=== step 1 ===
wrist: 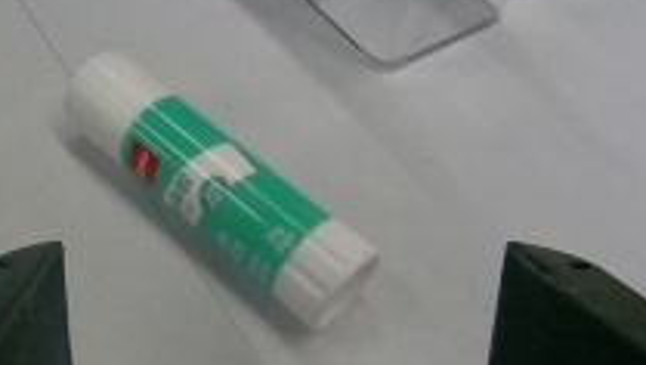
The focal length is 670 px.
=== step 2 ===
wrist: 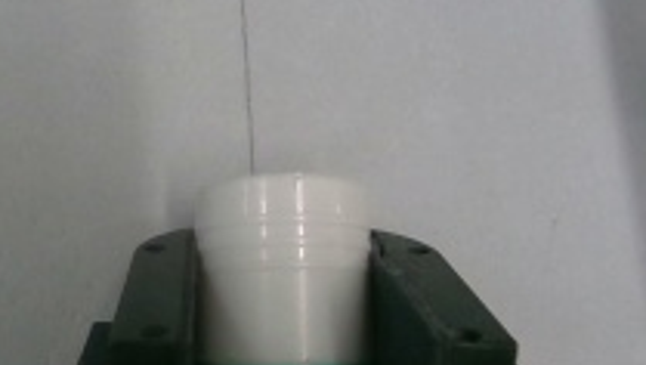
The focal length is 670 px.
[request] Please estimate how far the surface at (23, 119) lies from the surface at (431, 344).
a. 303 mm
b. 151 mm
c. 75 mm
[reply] c
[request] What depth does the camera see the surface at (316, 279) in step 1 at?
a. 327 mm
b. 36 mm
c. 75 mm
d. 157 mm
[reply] d
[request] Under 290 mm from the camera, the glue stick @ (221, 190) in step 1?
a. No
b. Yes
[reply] b
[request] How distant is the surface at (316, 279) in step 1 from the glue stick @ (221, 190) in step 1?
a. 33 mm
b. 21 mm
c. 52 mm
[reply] a
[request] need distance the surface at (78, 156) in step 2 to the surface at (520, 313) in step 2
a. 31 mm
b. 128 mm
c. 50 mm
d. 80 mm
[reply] d
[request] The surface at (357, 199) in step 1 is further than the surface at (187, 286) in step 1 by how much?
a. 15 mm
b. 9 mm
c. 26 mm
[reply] c
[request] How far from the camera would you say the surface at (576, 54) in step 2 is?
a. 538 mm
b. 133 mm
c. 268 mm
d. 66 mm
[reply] b
